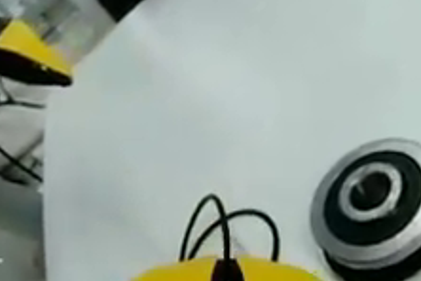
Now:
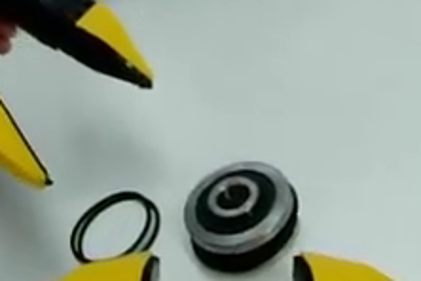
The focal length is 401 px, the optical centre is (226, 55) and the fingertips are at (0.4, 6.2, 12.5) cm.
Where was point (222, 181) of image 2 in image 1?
[352, 172]
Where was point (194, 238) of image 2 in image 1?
[328, 252]
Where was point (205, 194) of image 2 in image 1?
[334, 194]
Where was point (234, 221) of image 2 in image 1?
[378, 224]
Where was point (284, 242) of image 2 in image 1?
out of view
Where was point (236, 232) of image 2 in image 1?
[383, 240]
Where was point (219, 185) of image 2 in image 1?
[349, 178]
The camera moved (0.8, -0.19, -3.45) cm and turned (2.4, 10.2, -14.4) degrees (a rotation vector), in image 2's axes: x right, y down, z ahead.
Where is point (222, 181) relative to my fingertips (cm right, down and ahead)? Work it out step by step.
In image 1: (352, 172)
Lens distortion: too large to triangulate
Depth ≈ 15.2 cm
Right of the camera = (x − centre x) × depth / focal length = (222 − 226) × 15.2 / 401 = -0.2 cm
Down from the camera = (y − centre y) × depth / focal length = (181 − 55) × 15.2 / 401 = 4.8 cm
From the fingertips = (right, down, depth) − fingertips = (-0.2, 4.8, 15.2) − (0.4, 6.2, 12.5) = (-0.6, -1.4, 2.7) cm
Between the fingers? no
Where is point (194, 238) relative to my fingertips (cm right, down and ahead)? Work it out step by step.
In image 1: (328, 252)
Lens distortion: too large to triangulate
Depth ≈ 13.8 cm
Right of the camera ≈ -1.2 cm
Down from the camera ≈ 6.8 cm
From the fingertips = (right, down, depth) − fingertips = (-1.2, 6.8, 13.8) − (0.4, 6.2, 12.5) = (-1.6, 0.6, 1.3) cm
Between the fingers? maybe
